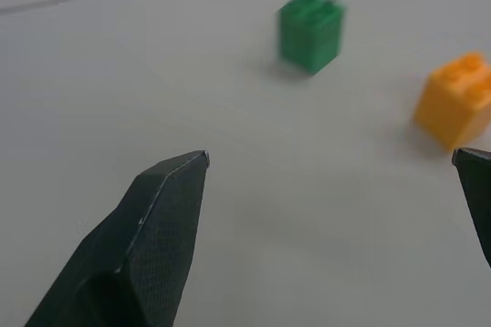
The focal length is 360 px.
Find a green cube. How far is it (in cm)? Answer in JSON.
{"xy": [310, 30], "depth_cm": 19.3}
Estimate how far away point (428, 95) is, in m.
0.173
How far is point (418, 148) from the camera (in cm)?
17.3
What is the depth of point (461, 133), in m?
0.164
